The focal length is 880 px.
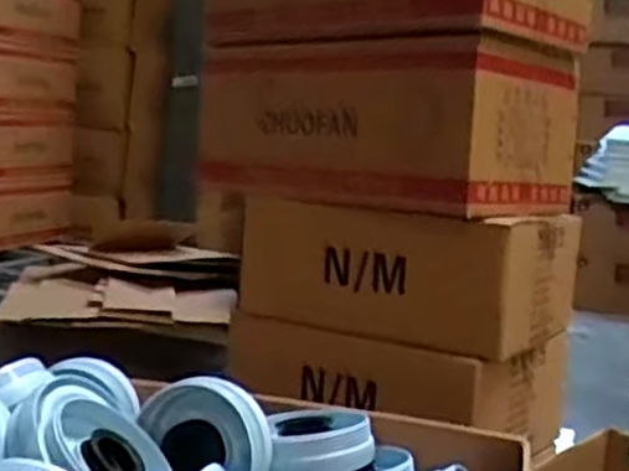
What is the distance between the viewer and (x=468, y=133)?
1642 mm

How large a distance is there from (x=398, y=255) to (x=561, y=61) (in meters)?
0.594

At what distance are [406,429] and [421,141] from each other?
0.758m

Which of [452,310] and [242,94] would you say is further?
[242,94]

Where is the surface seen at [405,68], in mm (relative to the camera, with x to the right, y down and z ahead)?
(172, -317, 1669)

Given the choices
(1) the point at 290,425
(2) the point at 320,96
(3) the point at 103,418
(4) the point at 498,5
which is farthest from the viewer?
(2) the point at 320,96

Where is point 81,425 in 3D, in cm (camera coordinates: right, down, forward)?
(-20.1, 16.4, 76.3)

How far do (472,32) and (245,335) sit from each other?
830 mm

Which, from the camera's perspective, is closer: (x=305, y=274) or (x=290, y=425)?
(x=290, y=425)

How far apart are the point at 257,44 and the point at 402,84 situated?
406 millimetres

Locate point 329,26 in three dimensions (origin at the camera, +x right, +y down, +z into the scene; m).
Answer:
(0.031, -0.433, 1.824)

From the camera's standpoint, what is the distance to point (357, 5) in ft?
5.825

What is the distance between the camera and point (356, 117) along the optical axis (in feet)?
5.725

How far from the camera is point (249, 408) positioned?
0.823 meters

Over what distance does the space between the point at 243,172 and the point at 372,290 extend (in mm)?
407

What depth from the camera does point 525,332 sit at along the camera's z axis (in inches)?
68.09

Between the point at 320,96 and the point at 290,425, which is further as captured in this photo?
the point at 320,96

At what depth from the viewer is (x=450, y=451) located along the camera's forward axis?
3.132 ft

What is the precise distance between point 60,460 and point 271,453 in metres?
0.197

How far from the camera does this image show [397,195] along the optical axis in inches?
67.15

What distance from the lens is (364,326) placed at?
180.1 centimetres

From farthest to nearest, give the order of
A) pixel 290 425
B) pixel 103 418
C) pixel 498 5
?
pixel 498 5 > pixel 290 425 > pixel 103 418

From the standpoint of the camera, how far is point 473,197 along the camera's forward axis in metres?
1.621
